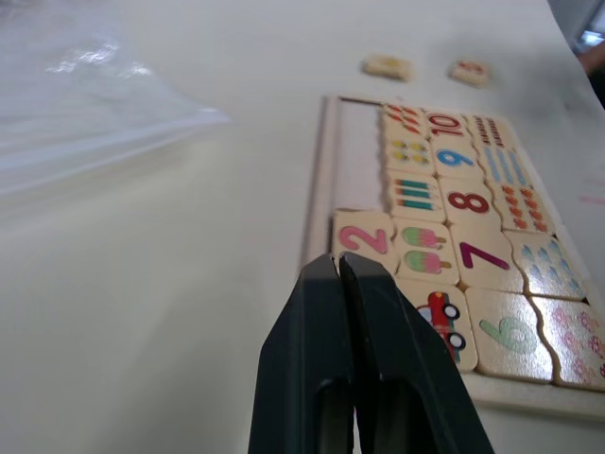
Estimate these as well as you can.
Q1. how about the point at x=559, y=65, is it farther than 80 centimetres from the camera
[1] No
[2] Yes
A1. 1

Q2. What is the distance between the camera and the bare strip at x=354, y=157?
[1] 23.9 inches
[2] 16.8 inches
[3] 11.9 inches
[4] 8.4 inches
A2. 4

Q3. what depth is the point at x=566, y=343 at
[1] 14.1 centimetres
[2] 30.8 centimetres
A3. 1

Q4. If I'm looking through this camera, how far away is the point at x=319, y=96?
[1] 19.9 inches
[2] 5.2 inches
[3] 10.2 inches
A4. 3

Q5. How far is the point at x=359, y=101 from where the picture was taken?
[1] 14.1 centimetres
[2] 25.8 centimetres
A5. 2

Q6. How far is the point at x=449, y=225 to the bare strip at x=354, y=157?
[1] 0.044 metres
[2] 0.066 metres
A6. 2

